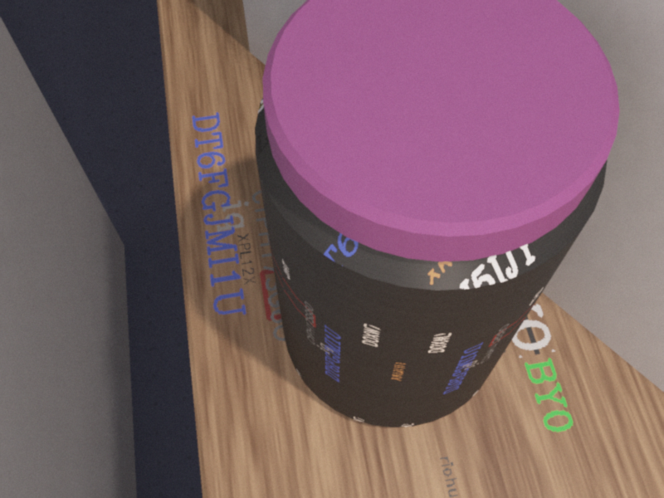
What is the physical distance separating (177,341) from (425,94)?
94.3 centimetres

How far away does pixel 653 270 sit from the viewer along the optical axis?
232 mm

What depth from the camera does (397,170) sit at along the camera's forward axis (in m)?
0.144

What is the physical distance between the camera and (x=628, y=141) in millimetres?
204

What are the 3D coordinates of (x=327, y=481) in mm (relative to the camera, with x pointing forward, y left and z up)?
(257, 2, -85)

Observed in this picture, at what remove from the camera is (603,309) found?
26.8 cm

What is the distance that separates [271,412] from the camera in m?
0.269

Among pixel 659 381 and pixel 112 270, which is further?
pixel 112 270

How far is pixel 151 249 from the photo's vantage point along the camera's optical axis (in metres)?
1.120

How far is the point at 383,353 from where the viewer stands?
0.633 ft

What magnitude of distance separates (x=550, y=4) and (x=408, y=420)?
0.489 ft

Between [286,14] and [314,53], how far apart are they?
0.515ft

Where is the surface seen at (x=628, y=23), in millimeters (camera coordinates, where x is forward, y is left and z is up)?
(179, -76, 58)

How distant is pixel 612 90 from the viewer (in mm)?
155

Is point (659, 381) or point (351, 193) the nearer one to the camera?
point (351, 193)

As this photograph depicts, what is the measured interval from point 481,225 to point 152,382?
3.103 ft

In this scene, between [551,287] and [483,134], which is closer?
[483,134]
